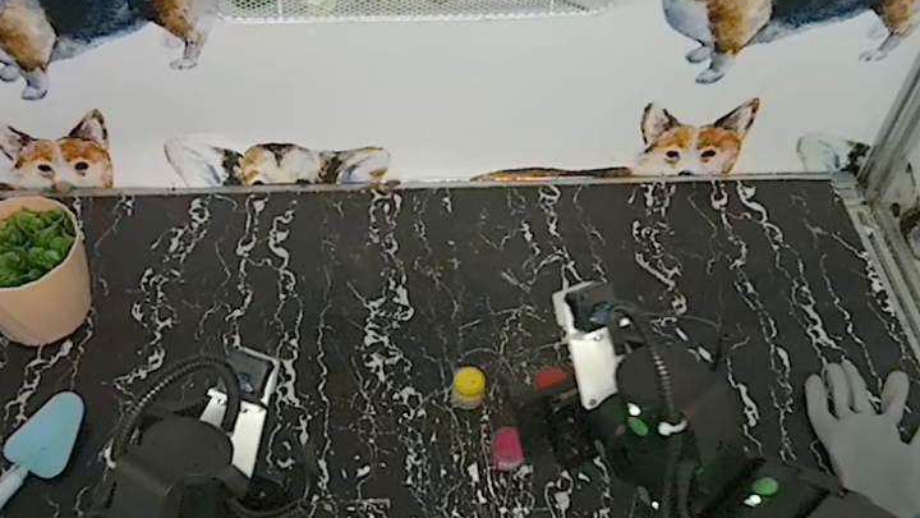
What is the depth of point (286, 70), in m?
1.165
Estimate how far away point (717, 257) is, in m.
1.165
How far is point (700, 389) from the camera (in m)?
0.613
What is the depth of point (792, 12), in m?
1.100
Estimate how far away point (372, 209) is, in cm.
122.2
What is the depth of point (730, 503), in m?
0.623
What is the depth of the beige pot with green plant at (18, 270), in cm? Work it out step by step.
Edges: (18, 196), (18, 345)
Real span ≈ 16.7 cm
Span in pixels = 345 − 196 = 149 px
Focal length ≈ 950 px
Depth = focal length × real span / span in pixels = 950 × 16.7 / 149 = 106.5 cm
